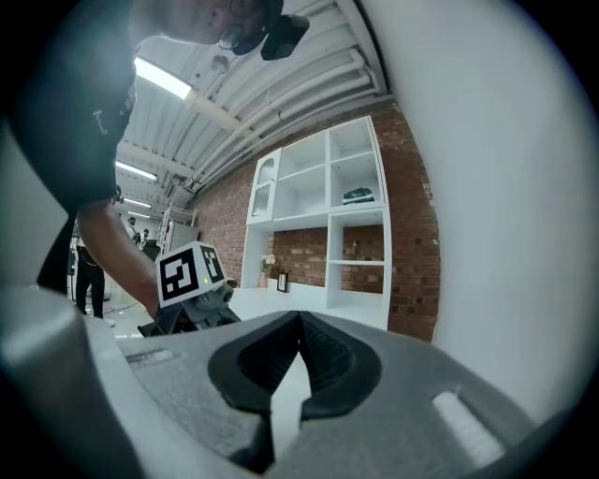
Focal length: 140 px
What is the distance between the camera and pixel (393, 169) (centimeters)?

91.0cm

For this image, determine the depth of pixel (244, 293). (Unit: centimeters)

96.2cm

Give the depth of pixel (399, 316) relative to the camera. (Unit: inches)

28.3in

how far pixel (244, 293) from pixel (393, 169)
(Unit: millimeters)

1459mm

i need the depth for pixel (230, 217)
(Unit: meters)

2.063m

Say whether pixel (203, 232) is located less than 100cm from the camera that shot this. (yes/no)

no

